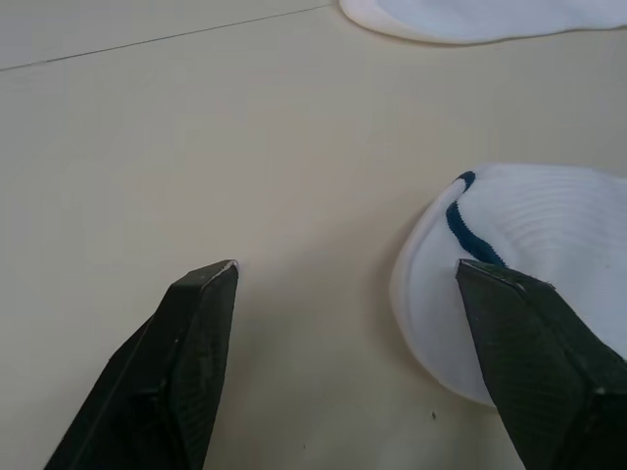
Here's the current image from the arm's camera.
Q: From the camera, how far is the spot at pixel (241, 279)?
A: The distance between the lens and the spot at pixel (241, 279) is 116 mm.
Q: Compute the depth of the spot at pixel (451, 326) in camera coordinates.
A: In camera coordinates, the spot at pixel (451, 326) has a depth of 98 mm.
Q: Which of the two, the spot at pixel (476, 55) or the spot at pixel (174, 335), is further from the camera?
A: Between the spot at pixel (174, 335) and the spot at pixel (476, 55), the one that lies farther from the camera is the spot at pixel (476, 55).
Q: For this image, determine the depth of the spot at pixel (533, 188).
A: The spot at pixel (533, 188) is at a depth of 119 mm.
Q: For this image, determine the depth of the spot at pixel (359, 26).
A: The spot at pixel (359, 26) is at a depth of 220 mm.
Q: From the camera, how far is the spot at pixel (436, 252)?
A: From the viewpoint of this photo, the spot at pixel (436, 252) is 105 mm away.
